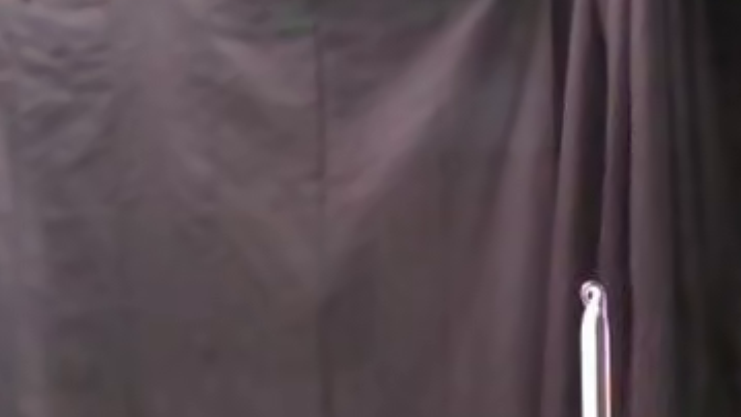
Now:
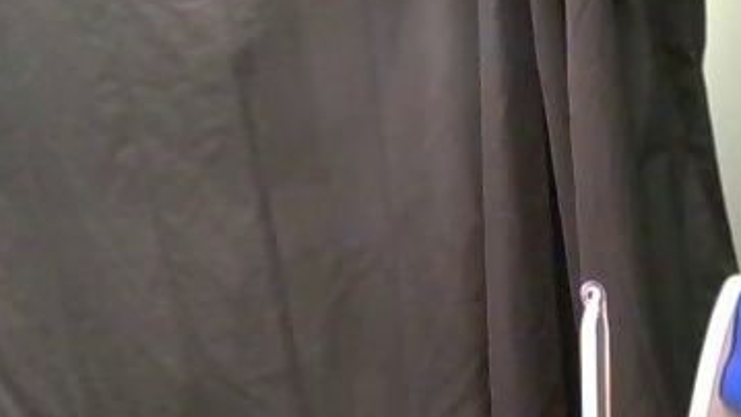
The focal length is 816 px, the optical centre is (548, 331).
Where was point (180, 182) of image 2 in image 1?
[256, 408]
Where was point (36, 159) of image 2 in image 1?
[129, 373]
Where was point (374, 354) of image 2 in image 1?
out of view
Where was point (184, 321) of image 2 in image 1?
out of view
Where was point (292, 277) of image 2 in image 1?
out of view
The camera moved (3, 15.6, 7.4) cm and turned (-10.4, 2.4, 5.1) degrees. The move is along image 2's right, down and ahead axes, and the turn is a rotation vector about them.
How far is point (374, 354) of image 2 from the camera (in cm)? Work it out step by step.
In image 1: out of view, so can't triangulate
Estimated depth: about 120.9 cm
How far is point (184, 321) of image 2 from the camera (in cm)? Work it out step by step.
In image 1: out of view, so can't triangulate
Estimated depth: about 123.9 cm
